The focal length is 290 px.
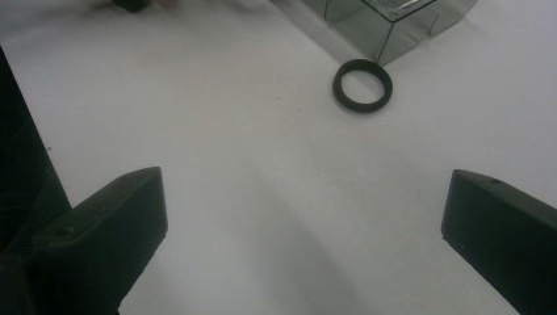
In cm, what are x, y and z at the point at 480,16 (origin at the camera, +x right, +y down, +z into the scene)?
(18.4, -12.8, 25.8)

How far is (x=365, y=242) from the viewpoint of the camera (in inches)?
6.40

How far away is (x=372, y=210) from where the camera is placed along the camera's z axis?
17.1 centimetres

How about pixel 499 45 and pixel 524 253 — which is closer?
pixel 524 253

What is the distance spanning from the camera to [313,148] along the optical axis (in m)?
0.190

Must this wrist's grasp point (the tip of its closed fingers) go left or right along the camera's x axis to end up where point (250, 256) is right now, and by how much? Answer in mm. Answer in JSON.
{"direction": "left", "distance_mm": 24}

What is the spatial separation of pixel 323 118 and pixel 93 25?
0.213 metres

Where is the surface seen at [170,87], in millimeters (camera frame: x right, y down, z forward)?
(-81, -53, 213)

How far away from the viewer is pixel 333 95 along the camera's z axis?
0.212 meters

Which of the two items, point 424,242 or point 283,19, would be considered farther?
point 283,19

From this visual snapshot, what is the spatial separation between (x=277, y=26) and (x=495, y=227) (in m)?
0.224

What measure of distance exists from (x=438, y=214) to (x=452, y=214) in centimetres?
9.5

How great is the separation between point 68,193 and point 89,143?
0.116 feet

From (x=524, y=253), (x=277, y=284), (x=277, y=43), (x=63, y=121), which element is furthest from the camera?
(x=277, y=43)

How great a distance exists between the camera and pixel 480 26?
0.251 meters

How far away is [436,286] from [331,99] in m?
0.135

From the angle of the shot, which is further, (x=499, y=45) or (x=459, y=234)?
(x=499, y=45)

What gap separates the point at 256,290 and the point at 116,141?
13.3cm

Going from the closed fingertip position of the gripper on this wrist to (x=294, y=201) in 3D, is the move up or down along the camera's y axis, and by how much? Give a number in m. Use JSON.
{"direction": "down", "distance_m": 0.020}

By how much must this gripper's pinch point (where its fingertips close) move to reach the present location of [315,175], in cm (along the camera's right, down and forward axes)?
(1.5, 0.5, 6.9)

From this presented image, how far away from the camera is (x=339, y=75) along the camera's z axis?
215mm

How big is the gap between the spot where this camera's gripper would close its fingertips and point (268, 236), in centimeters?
6.6

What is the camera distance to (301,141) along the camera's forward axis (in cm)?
19.3

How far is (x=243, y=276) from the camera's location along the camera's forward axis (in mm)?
153

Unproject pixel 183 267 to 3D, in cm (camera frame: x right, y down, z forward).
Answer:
(-5.2, 6.0, 15.5)

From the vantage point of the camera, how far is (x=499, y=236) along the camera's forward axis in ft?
0.237

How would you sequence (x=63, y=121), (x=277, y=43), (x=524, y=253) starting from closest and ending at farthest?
(x=524, y=253)
(x=63, y=121)
(x=277, y=43)
